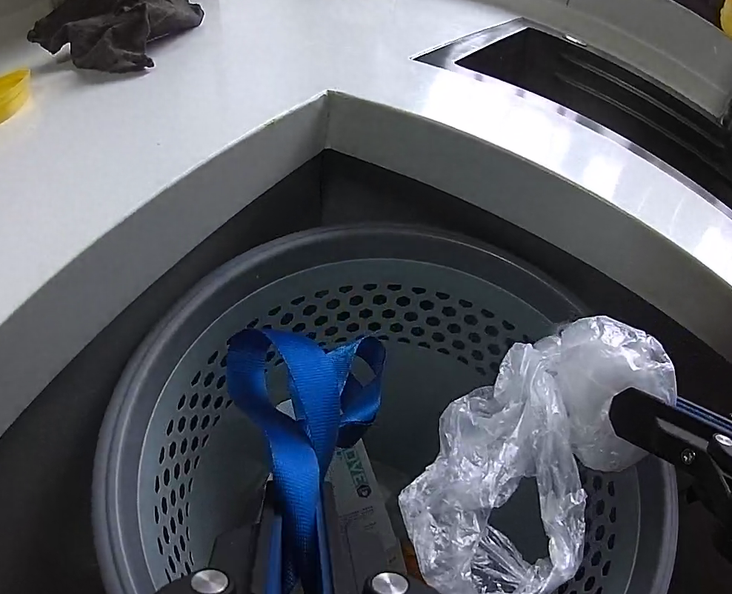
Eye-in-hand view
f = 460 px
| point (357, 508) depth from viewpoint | 0.304 m |
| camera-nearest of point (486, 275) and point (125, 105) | point (125, 105) |
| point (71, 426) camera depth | 0.152 m |
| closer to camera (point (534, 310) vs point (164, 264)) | point (164, 264) |
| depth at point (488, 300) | 0.262 m |
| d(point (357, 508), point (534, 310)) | 0.186 m |
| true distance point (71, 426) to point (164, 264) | 0.079 m |
